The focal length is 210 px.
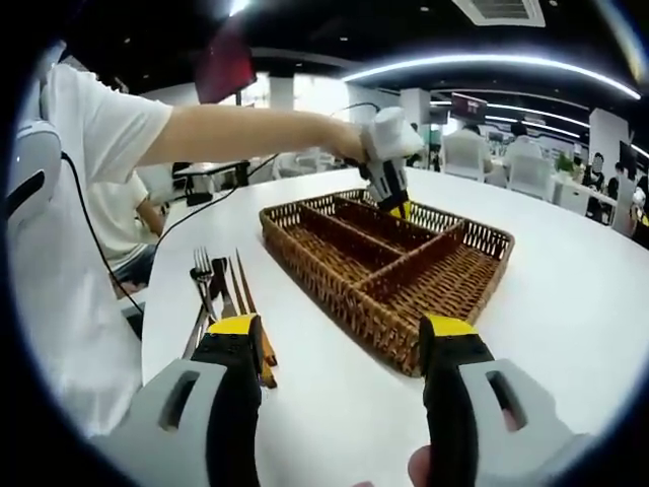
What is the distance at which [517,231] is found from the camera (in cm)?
35.3

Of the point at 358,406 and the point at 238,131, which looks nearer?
the point at 358,406

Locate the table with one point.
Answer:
(568, 294)

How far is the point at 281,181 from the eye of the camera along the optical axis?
2.943 ft

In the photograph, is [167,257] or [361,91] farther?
[361,91]

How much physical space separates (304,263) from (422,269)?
0.147 meters

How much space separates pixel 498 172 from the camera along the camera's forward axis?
5.680 feet

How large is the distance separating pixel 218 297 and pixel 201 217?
386 mm

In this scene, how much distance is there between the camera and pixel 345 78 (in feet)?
13.982

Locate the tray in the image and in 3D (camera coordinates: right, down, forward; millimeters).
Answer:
(335, 294), at (-1, 64, 201)

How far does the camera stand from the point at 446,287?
0.229 m

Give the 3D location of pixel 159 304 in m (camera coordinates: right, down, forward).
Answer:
(-0.235, 0.102, 0.200)

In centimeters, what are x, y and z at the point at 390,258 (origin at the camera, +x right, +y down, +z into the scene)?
(6.5, 3.5, 24.7)

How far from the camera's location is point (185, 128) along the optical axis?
219 millimetres

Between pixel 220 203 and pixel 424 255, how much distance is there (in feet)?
2.075

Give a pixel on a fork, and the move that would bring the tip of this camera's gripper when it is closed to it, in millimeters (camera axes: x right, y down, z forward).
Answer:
(203, 276), offset (-202, 14, 133)

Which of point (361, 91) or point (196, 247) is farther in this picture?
point (361, 91)

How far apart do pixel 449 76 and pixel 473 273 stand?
210.79 inches

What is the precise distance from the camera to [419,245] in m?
0.305

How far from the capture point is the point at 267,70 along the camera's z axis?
11.022 ft
